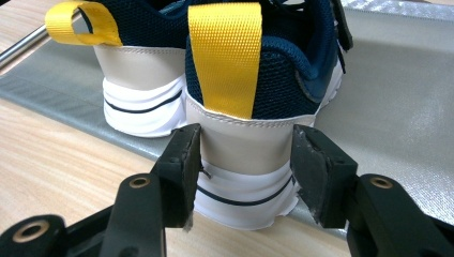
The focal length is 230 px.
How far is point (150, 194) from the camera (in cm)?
6.3
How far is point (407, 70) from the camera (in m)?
0.206
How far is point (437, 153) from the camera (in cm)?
16.1
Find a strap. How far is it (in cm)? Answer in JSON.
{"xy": [224, 24], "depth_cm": 8.0}
